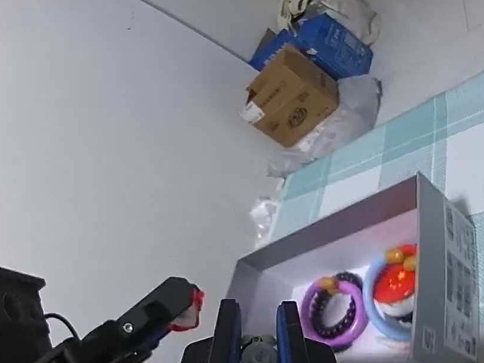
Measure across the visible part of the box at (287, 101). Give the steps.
True span ~ 28.8 cm
Edges: (262, 132), (317, 67)
Apparent span = sqrt((317 - 262)**2 + (132 - 67)**2) = 85 px
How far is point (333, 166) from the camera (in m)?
0.378
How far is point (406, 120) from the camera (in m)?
0.306
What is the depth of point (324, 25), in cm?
122.3
